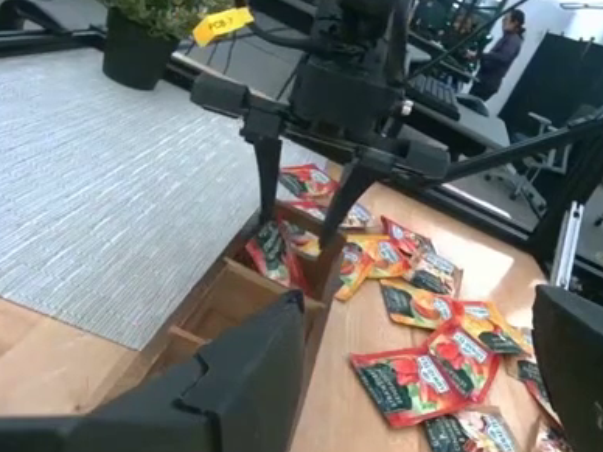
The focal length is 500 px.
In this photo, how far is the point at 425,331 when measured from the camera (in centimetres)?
43.9

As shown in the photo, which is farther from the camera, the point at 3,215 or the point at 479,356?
the point at 479,356

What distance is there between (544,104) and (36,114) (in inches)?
182.00

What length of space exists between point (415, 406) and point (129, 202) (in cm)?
27.7

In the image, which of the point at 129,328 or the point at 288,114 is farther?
the point at 288,114

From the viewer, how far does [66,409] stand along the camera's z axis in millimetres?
259

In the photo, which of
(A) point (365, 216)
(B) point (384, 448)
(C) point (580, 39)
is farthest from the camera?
(C) point (580, 39)

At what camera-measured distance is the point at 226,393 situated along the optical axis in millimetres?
66

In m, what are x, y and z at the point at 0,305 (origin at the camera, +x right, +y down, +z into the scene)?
(-0.162, 0.043, 0.298)

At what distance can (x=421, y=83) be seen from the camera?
4.023ft

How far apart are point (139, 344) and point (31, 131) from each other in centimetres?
26.1

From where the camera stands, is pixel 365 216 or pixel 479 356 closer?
pixel 479 356

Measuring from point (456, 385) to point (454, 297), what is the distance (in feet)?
0.493

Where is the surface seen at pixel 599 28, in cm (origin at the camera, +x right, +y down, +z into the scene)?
(260.5, -173.6, 404.5)

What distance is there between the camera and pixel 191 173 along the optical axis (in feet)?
1.728

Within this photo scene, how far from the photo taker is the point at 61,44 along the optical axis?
67.0 cm

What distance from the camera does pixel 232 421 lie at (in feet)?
0.218

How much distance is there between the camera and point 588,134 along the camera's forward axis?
0.675 m

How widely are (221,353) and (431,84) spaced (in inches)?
52.43

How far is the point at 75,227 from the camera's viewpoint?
0.380m

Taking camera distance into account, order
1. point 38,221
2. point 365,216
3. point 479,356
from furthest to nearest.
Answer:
point 365,216
point 479,356
point 38,221

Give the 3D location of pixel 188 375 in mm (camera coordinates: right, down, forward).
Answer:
(-15, 20, 71)

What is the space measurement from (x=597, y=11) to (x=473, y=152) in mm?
3973
